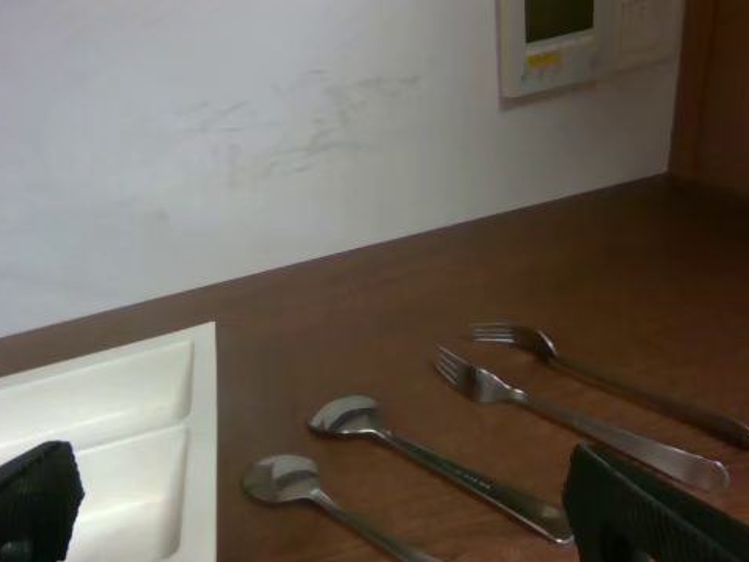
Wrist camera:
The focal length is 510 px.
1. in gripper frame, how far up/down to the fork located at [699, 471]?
138 millimetres down.
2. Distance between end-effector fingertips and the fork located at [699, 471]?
Approximately 286 millimetres.
